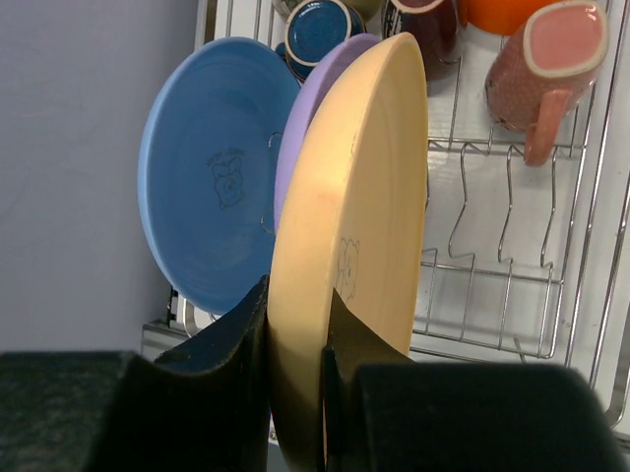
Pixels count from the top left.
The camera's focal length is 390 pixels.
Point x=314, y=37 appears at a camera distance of 27.8cm.
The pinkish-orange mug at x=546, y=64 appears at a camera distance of 22.4cm.
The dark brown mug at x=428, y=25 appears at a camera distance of 26.1cm.
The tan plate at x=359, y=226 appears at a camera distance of 20.0cm.
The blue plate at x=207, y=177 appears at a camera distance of 27.3cm.
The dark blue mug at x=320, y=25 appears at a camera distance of 27.5cm.
